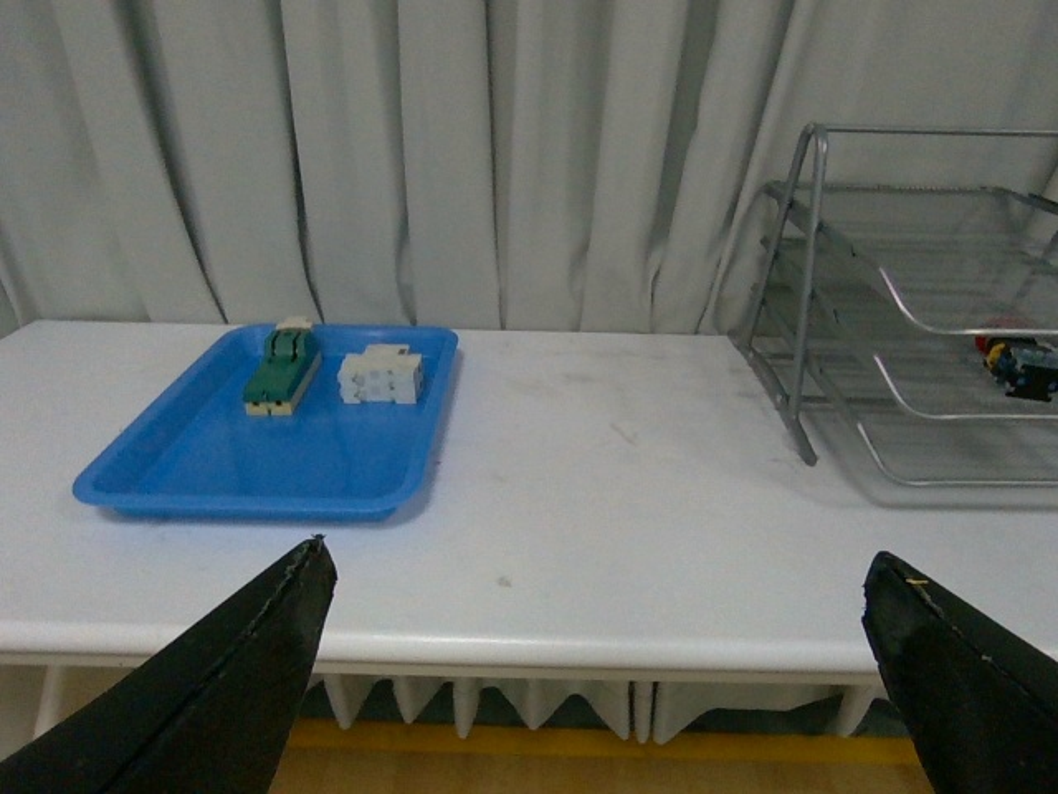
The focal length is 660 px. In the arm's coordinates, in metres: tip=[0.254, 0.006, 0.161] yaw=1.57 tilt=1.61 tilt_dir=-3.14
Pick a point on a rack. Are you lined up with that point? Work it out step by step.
Rack: at (880, 288)
Where the gripper would land, going straight down: below the picture
Error right in the picture ≈ 0.243 m
Error up in the picture ≈ 0.369 m
Picture right, in the arm's axes = (cos(yaw), sin(yaw)) = (cos(1.57), sin(1.57)) = (0.001, 1.000)
Picture up, in the arm's axes = (-sin(yaw), cos(yaw)) = (-1.000, 0.001)
Move = error right × picture right + error up × picture up = 0.243 × (0.001, 1.000) + 0.369 × (-1.000, 0.001) = (-0.369, 0.243) m
Goal = tip + move = (0.254, 0.006) + (-0.369, 0.243) = (-0.115, 0.249) m
Length of the move = √((-0.369)² + 0.243²) = 0.442 m
Lined up (within 0.02 m)? 0.442 ≥ 0.02, so no
